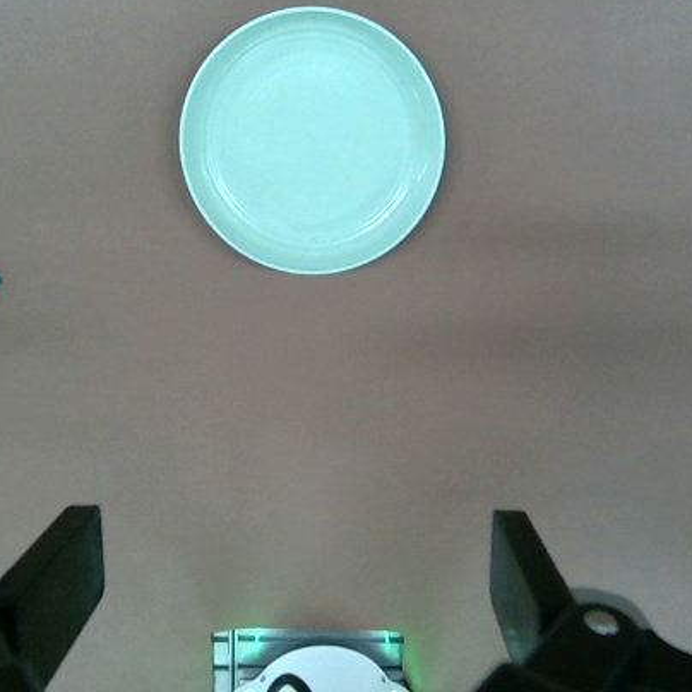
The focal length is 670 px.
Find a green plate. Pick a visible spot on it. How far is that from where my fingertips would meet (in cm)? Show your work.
Where the fingertips would meet: at (303, 525), depth ≈ 16.4 cm
Green plate: at (312, 141), depth ≈ 51.4 cm
Ahead = object depth − fingertip depth = 51.4 − 16.4 = 35.0 cm
Right of the fingertips ≈ -1.6 cm
Down from the fingertips ≈ -17.0 cm
Straight-line distance = √(ahead² + right² + down²) = √(35.0² + (-1.6)² + (-17.0)²) = 38.9 cm
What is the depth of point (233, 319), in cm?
56.4
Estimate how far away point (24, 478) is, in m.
0.61
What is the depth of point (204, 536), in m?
0.64
